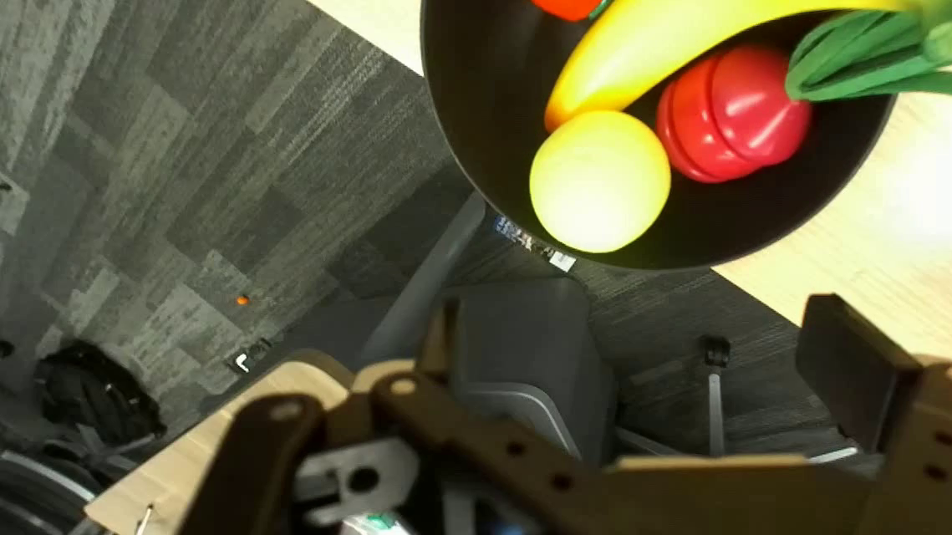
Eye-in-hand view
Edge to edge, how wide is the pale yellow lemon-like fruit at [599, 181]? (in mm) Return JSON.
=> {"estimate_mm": 64}
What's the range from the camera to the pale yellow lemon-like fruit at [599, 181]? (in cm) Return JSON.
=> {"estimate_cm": 26}
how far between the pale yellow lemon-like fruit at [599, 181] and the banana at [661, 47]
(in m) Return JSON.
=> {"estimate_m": 0.06}
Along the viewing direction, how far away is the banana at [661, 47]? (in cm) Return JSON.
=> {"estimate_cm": 24}
